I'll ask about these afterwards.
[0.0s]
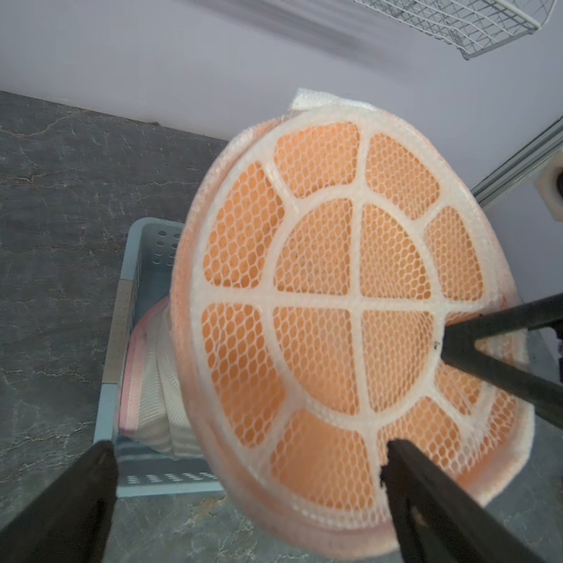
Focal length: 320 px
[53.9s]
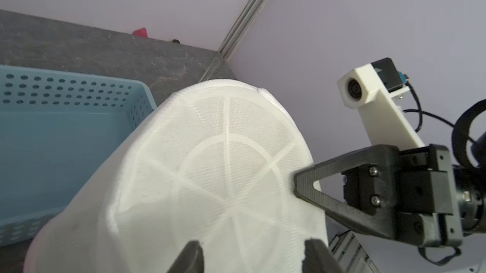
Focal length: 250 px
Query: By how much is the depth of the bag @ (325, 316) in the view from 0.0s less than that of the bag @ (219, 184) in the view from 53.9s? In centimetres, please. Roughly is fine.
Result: 2
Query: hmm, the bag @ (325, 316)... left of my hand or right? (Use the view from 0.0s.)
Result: right
